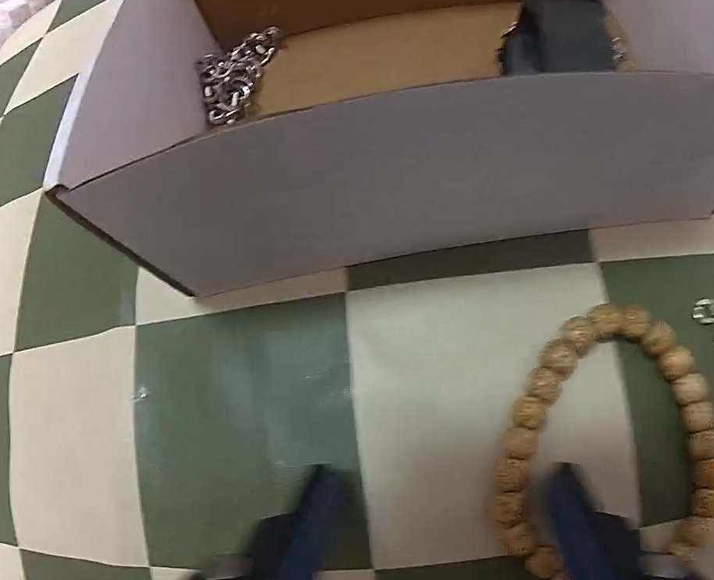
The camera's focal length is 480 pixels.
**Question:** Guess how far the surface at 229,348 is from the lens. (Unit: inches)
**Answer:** Roughly 5.6 in from the viewpoint.

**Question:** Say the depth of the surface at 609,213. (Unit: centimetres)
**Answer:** That's 12.2 cm.

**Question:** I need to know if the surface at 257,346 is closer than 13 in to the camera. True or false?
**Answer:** true

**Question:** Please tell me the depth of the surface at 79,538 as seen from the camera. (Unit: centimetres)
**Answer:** The camera is 13.2 cm from the surface at 79,538.

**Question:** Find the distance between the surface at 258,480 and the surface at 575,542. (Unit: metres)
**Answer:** My estimate is 0.086 m.

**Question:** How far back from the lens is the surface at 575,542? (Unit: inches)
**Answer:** The depth is 3.2 in.

